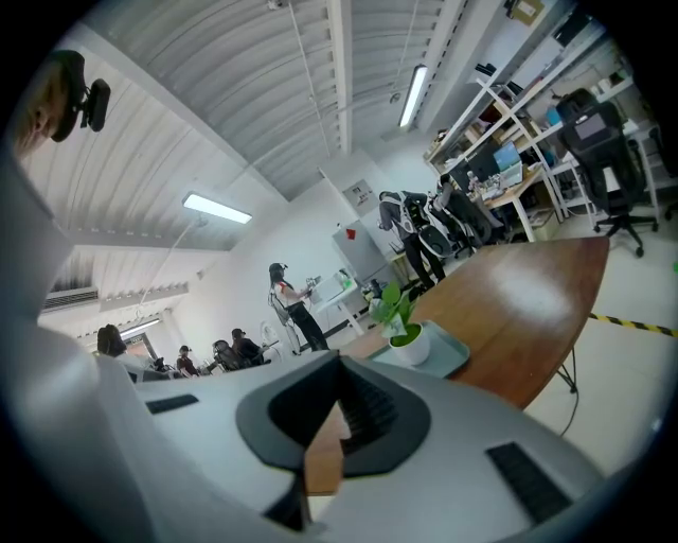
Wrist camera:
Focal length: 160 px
Question: Tell me by how much the surface at (362, 141) is farther from the camera than the surface at (310, 339). In meters, please.
Answer: 0.61 m

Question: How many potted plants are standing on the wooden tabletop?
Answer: There is one potted plant on the wooden tabletop.

Question: Work out how far the tray at (450, 356) is from the surface at (362, 141). In meters, please.
Answer: 3.75 m

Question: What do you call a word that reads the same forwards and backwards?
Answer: A palindrome

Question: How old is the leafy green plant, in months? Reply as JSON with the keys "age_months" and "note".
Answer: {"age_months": null, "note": "The plant's age can't be told from the photo."}

Question: Is the tray at (450, 356) less than 0.1 m out from the lens? Reply YES or NO.
Answer: NO

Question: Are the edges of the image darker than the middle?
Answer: Yes, the corners fade to black around a round, fisheye-like view.

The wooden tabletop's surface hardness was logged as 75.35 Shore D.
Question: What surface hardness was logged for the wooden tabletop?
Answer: The logged surface hardness was 75.35 Shore D.

